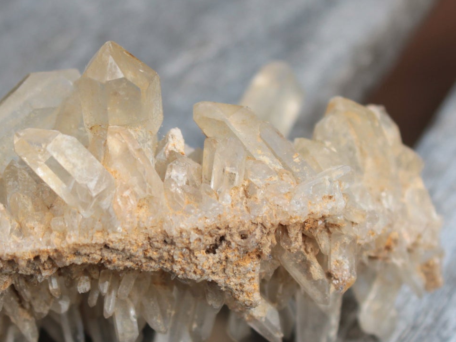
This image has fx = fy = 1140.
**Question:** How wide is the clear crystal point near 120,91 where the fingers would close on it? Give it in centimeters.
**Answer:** 1.3 centimetres

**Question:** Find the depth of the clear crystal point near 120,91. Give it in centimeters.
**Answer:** 17.2 centimetres

